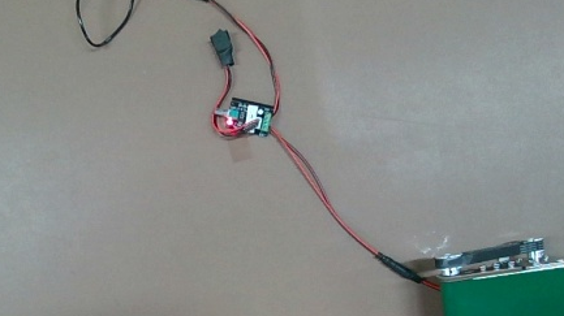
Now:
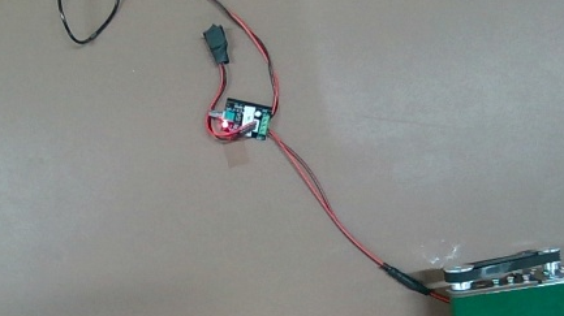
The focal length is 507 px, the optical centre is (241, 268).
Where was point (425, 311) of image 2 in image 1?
[417, 298]
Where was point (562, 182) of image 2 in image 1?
[545, 177]
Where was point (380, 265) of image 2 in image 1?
[376, 255]
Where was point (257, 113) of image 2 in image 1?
[259, 112]
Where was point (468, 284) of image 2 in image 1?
[457, 269]
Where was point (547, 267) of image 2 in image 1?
[532, 255]
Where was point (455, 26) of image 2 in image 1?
[444, 32]
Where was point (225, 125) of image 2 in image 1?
[230, 123]
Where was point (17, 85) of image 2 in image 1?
[36, 85]
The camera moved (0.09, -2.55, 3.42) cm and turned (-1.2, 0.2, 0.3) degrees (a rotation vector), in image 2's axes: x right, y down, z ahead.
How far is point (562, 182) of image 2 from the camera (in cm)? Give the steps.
Same point in image 1: (545, 177)
Lens distortion: small
Corrected for the turn = (545, 177) rotated by (1.2, -0.2, -0.3) degrees = (543, 165)
Shift in x = 543 - 562 = -19 px
Pixels from centre = 543 - 241 = 302 px
Depth = (focal length * move right - pixels from centre * move ahead) / shift = (507 * 0.09 - 302 * 3.42) / (-19) = (45.63 - 1032.84) / (-19) = -987.21 / (-19) = 52.0 cm
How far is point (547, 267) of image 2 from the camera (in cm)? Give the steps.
Same point in image 1: (532, 255)
Lens distortion: small
Corrected for the turn = (532, 255) rotated by (1.2, -0.2, -0.3) degrees = (530, 243)
Shift in y = 243 - 267 = -24 px
Pixels from centre = 243 - 268 = -25 px
Depth = (focal length * move down - pixels from centre * move ahead) / shift = (507 * (-2.55) - (-25) * 3.42) / (-24) = (-1292.85 - (-85.5)) / (-24) = -1207.35 / (-24) = 50.3 cm
